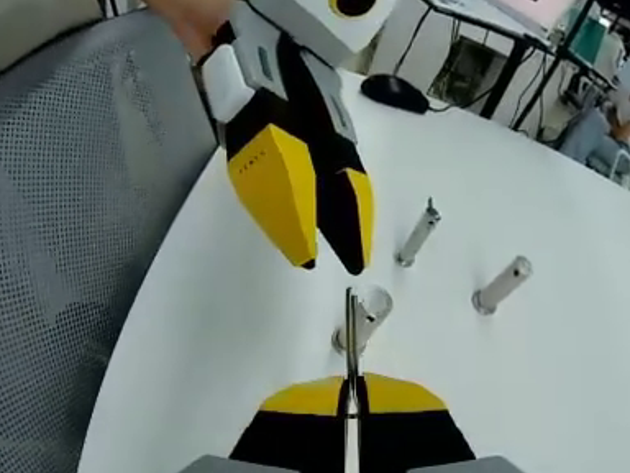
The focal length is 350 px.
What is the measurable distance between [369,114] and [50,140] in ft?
1.30

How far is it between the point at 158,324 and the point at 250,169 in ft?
0.51

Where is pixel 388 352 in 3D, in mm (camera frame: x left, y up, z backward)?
(-53, -87, -244)

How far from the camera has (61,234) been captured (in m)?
0.20

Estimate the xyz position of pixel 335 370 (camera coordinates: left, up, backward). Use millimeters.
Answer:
(-13, -93, -229)

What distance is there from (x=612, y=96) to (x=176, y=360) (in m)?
2.68

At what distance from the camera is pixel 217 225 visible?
287 millimetres

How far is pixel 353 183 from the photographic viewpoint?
15.4cm

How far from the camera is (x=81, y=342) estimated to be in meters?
0.21

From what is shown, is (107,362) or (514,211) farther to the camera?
(514,211)

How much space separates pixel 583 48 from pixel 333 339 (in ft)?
6.31

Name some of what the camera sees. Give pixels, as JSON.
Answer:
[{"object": "cotter pin", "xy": [351, 335]}]

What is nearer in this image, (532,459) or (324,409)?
(324,409)

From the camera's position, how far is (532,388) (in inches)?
9.42

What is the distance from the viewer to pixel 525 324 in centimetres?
28.2

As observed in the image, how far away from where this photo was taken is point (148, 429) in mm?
175

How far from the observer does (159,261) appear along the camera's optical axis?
25.2 centimetres

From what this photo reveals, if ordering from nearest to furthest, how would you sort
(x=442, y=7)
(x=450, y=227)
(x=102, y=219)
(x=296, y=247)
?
(x=296, y=247) → (x=102, y=219) → (x=450, y=227) → (x=442, y=7)
